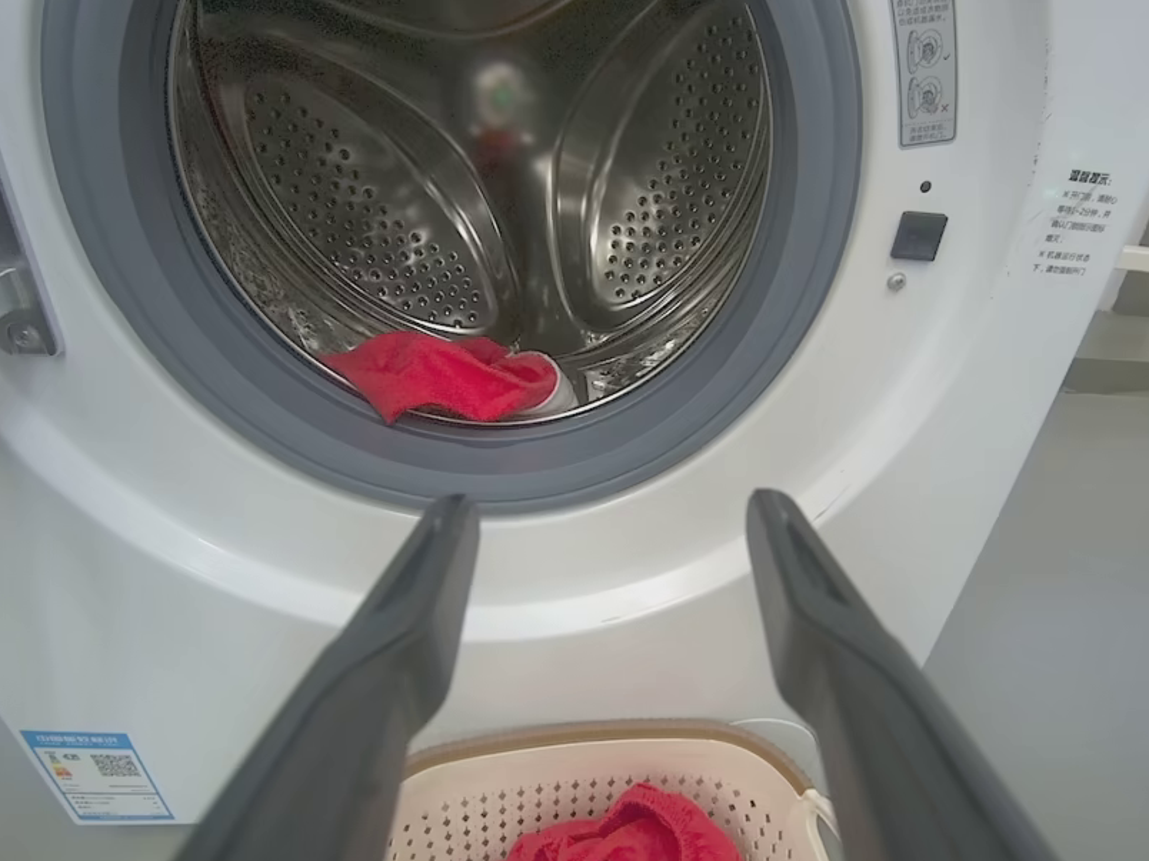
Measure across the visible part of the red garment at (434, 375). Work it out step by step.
Physical span ≈ 12.9 cm
Opposite edges: (345, 377), (556, 374)
Span in the image = √((556 - 345)² + (377 - 374)²) = 211 px
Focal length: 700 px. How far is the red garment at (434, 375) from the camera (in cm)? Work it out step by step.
Distance = focal length · physical span / span in the image = 700 · 12.9 / 211 = 42.8 cm
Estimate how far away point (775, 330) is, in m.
0.338
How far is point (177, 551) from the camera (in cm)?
36.2
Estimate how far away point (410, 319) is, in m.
0.681
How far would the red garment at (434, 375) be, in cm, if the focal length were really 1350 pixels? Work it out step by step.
Distance = focal length · physical span / span in the image = 1350 · 12.9 / 211 = 82.5 cm
